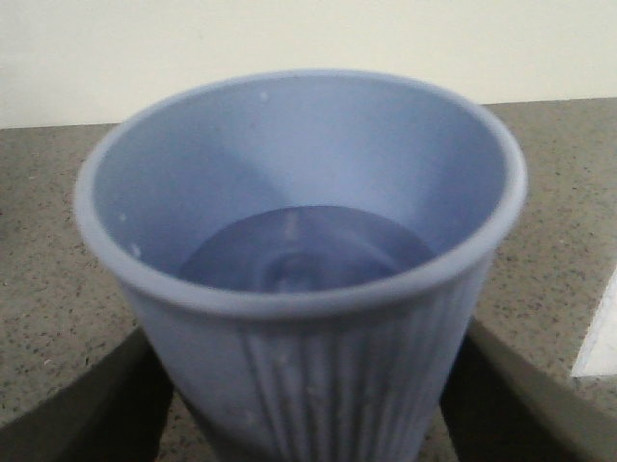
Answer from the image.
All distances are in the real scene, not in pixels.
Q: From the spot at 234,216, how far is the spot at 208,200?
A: 1.0 centimeters
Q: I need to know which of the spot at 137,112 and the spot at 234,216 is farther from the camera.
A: the spot at 137,112
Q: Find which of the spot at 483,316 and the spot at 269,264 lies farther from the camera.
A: the spot at 483,316
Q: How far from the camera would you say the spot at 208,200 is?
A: 12.0 centimeters
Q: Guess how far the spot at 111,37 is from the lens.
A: 33.2 centimeters
